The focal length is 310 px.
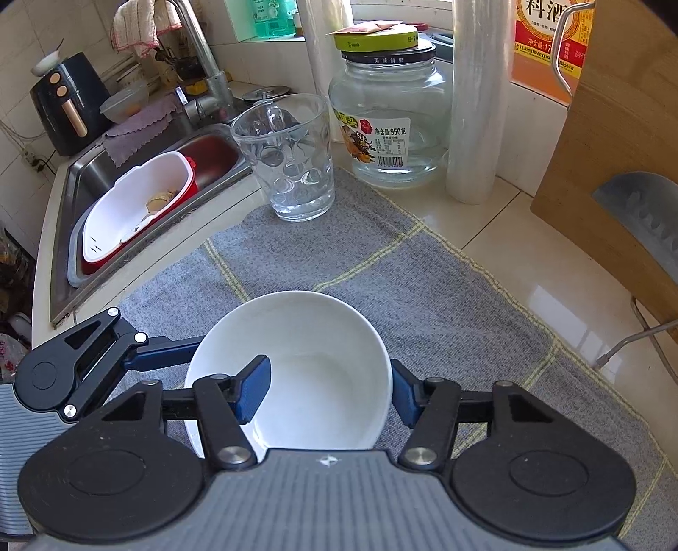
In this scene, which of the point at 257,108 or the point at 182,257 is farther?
the point at 182,257

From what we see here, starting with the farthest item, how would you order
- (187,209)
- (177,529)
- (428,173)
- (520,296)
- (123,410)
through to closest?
(187,209) → (428,173) → (520,296) → (123,410) → (177,529)

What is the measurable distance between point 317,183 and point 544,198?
18.1 cm

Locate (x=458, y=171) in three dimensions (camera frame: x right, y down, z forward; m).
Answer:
(0.117, -0.105, 0.252)

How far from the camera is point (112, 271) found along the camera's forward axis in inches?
11.81

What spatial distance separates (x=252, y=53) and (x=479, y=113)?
49.9 cm

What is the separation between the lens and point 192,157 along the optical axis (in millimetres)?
429

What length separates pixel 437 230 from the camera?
0.827 ft

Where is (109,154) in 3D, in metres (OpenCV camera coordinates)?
(-0.596, -0.366, 0.654)

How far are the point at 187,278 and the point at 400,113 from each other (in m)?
0.235

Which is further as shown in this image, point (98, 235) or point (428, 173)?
point (98, 235)

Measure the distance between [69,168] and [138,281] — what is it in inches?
26.55

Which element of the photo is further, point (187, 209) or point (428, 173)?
point (187, 209)

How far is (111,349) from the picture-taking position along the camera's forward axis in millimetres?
148

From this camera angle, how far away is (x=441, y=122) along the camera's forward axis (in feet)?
0.784

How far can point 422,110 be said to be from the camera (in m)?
0.229

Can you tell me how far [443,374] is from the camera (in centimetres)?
18.3

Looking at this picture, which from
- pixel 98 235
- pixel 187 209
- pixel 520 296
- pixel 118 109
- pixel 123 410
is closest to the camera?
pixel 123 410

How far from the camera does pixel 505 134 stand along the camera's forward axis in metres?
0.247

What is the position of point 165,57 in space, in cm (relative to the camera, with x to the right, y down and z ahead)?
(-48.4, -68.9, 65.9)

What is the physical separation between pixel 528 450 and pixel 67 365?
0.199m

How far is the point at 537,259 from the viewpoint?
22.0 cm

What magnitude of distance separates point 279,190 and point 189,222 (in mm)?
126
